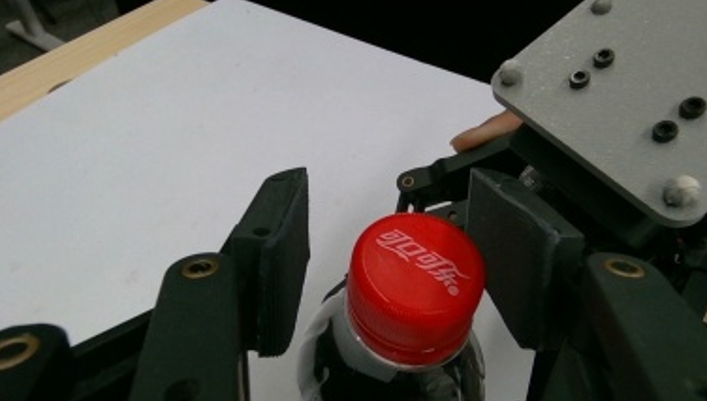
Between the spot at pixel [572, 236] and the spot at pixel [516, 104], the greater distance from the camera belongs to the spot at pixel [516, 104].
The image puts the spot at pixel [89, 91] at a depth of 16.1 inches.
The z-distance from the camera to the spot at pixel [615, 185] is 3.9 inches.
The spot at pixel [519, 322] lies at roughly 3.4 inches from the camera.
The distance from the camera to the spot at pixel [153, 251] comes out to 12.1 inches.
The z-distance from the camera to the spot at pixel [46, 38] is 52.8 inches.
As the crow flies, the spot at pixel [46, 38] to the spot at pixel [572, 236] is 68.0 inches.
